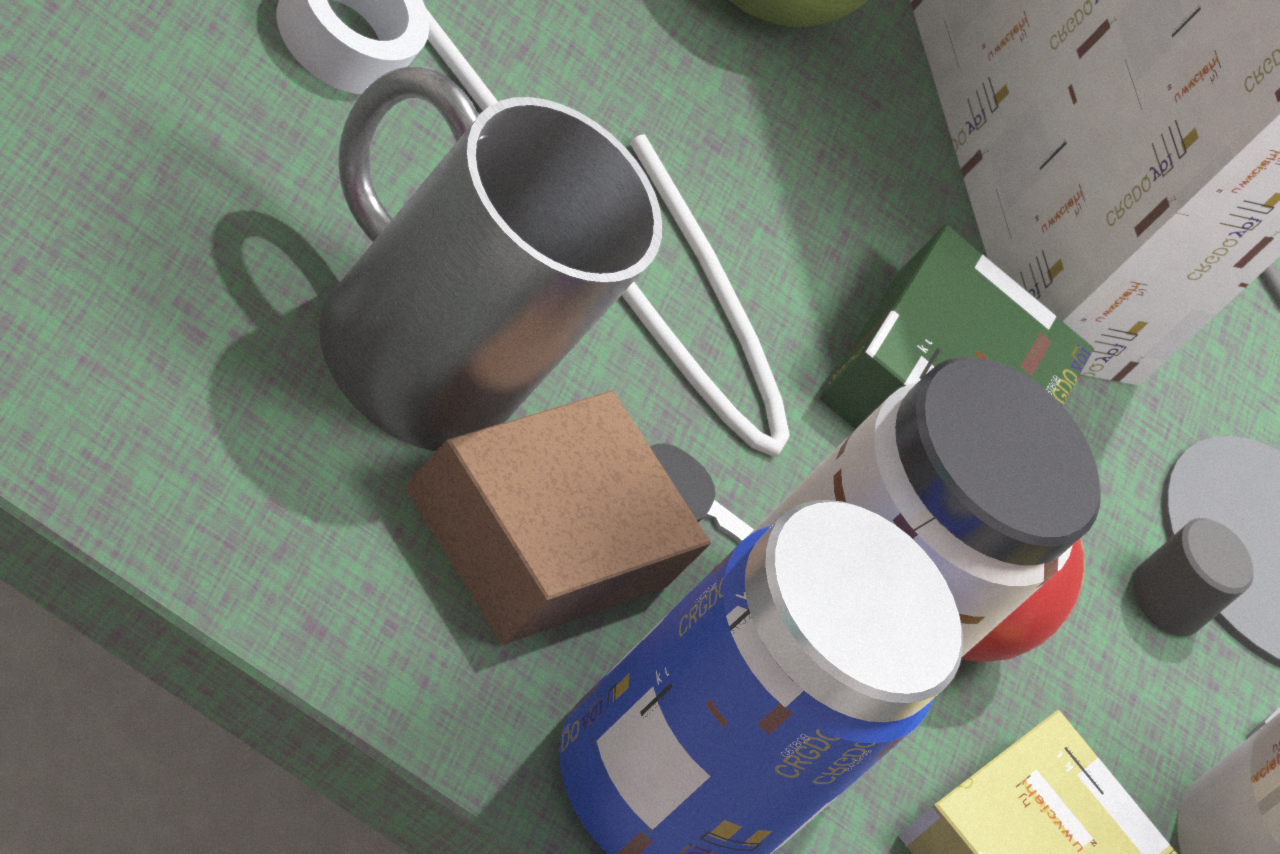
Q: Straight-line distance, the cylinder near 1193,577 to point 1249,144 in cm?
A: My estimate is 15 cm.
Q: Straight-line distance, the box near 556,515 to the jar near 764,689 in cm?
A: My estimate is 12 cm.
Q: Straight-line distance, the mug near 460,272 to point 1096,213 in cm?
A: My estimate is 30 cm.
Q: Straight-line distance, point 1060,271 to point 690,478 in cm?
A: My estimate is 19 cm.
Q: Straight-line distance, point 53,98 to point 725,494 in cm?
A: My estimate is 25 cm.
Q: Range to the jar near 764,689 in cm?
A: About 120 cm from the camera.
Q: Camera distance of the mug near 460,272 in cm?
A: It's 127 cm away.
